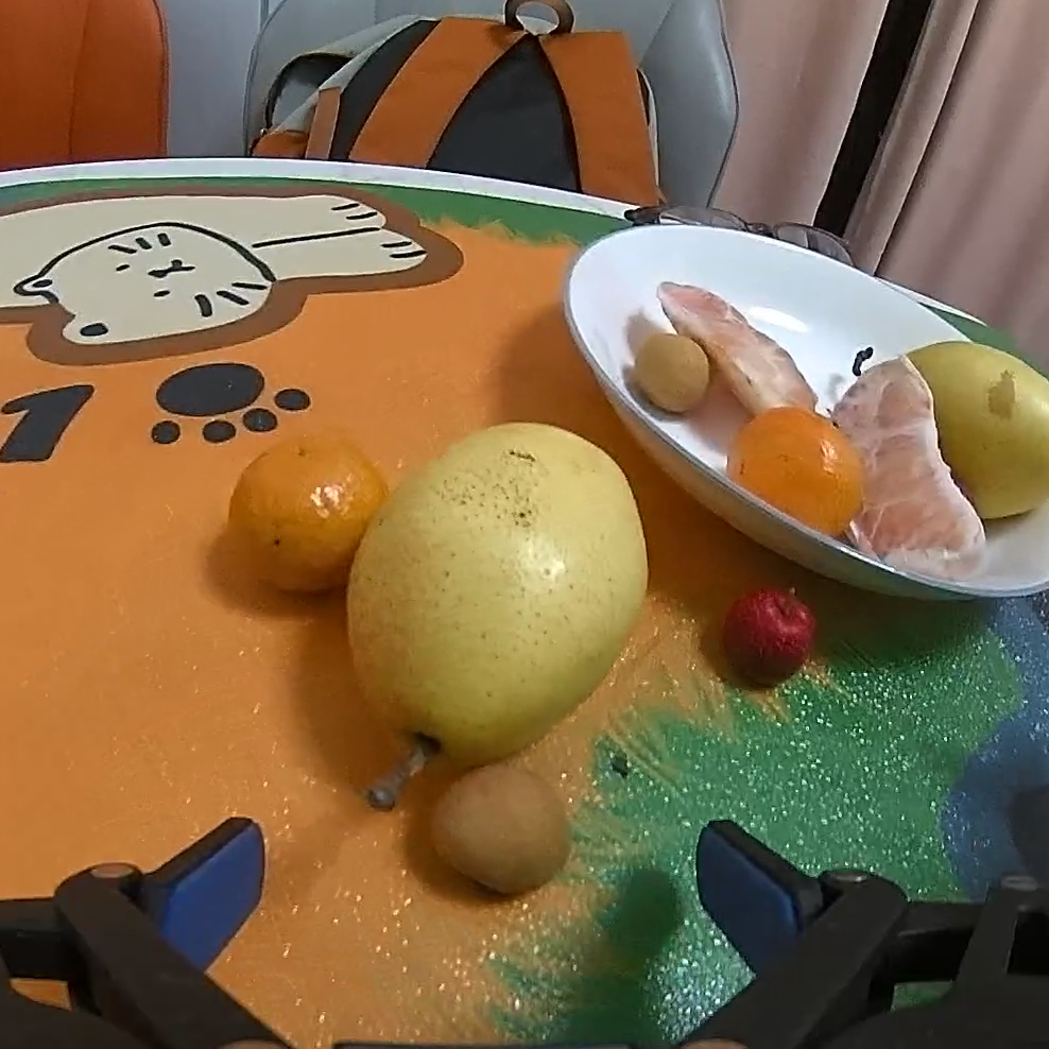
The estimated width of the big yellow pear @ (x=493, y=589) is 0.055 m.
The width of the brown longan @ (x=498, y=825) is 0.028 m.
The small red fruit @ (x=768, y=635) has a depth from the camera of 0.191 m.
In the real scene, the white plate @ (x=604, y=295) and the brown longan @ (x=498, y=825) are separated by 0.193 m, point to point.
